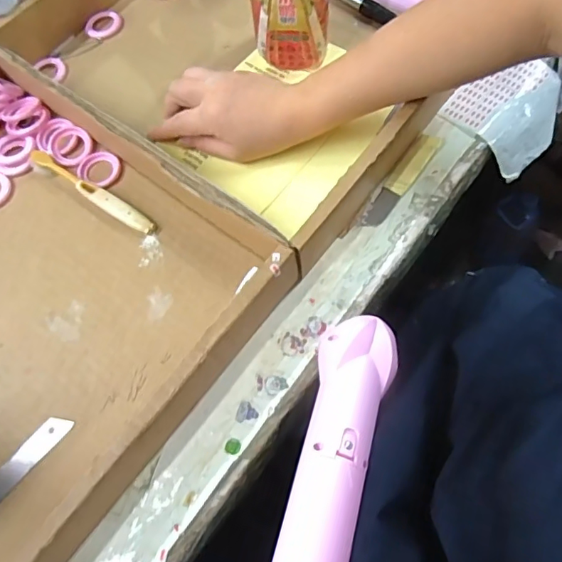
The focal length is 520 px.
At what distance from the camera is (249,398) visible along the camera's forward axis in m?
0.381

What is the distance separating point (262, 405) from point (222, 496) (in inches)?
2.46

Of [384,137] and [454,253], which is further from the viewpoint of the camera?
[454,253]

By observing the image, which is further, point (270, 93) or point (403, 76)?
point (270, 93)

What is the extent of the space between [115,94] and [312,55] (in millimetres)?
194

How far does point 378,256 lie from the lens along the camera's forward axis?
0.413 m

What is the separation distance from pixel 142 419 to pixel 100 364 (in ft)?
0.285

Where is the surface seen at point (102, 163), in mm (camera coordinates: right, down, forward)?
(-158, -106, 460)

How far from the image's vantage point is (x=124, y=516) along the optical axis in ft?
1.179

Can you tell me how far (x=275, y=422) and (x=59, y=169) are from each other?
0.932ft

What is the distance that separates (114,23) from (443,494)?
539 mm

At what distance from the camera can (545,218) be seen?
104.4 centimetres

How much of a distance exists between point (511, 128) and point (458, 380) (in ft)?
0.759

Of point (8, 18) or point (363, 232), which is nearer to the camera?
point (363, 232)

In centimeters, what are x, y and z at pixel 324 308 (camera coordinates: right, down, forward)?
(3.4, 2.0, 40.0)

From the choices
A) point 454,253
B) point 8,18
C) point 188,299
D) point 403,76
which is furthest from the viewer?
point 454,253

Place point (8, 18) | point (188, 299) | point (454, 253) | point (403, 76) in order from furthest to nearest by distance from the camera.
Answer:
1. point (454, 253)
2. point (8, 18)
3. point (188, 299)
4. point (403, 76)

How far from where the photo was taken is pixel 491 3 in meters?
0.322

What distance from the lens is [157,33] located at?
0.519 meters

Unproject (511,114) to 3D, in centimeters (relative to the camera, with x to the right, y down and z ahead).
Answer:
(21.1, -15.3, 45.2)

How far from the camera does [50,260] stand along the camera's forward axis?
43.3cm

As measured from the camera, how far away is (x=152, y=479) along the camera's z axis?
36.7 cm

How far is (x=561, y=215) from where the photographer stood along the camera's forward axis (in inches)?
39.33
